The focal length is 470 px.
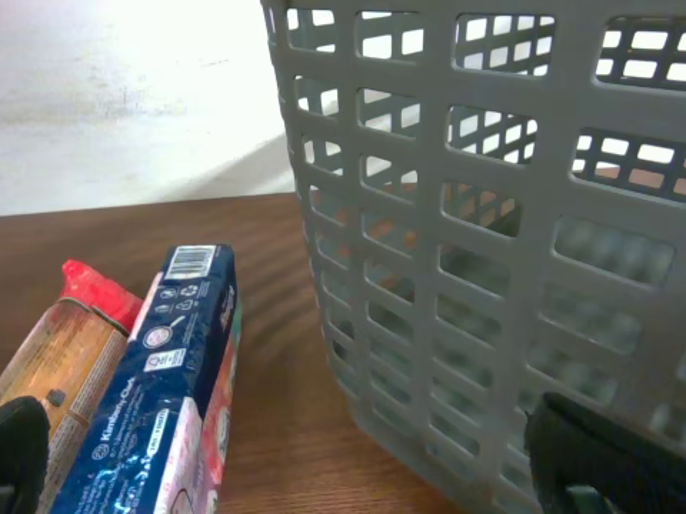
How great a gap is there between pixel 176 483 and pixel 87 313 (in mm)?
175

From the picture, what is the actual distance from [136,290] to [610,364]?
15.67 inches

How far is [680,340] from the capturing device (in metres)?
0.116

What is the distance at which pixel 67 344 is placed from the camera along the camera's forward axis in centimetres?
28.5

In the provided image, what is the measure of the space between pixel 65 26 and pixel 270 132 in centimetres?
25.0

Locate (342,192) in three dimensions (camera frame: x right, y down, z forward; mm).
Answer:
(-1, -25, 182)

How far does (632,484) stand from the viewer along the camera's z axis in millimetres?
70

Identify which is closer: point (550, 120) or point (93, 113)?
point (550, 120)

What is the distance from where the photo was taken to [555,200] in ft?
0.398

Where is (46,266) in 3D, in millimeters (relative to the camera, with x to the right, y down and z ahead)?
(-313, 10, 463)

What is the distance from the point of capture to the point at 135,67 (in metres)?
0.506

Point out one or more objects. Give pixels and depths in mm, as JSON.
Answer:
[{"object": "blue packet", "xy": [166, 386], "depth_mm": 225}]

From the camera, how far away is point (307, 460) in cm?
27.6

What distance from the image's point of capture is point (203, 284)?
0.302 m

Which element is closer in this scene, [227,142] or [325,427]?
[325,427]

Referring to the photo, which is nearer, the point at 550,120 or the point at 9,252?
the point at 550,120

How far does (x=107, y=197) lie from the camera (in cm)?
58.0

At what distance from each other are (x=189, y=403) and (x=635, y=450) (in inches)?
7.59
